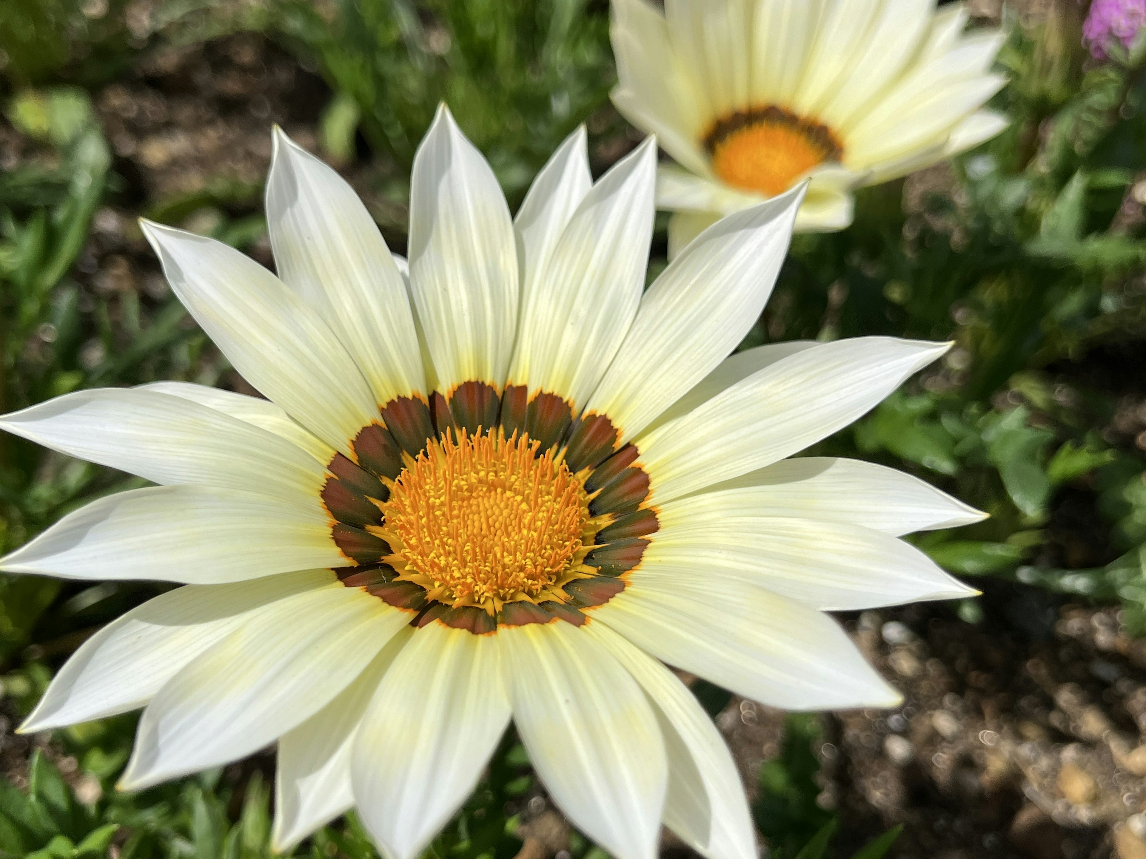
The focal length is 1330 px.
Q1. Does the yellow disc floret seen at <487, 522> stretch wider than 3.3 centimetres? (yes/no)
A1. No

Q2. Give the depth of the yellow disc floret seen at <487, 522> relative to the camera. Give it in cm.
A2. 13.0

